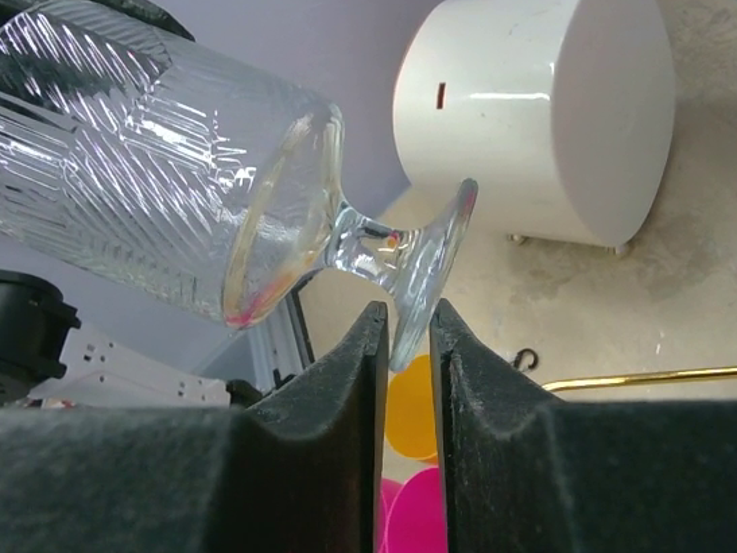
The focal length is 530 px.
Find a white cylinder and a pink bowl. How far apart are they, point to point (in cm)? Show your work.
White cylinder: pixel (534, 86), depth: about 38.5 cm
Pink bowl: pixel (414, 541), depth: about 38.7 cm
Gap across the image: about 34.5 cm
Depth gap = 38.7 - 38.5 = 0.2 cm
Total distance = sqrt(gap across the image^2 + depth gap^2) = sqrt(34.5^2 + 0.2^2) = 34.5 cm
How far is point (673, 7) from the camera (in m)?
0.66
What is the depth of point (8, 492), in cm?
3.1
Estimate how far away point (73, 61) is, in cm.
12.3
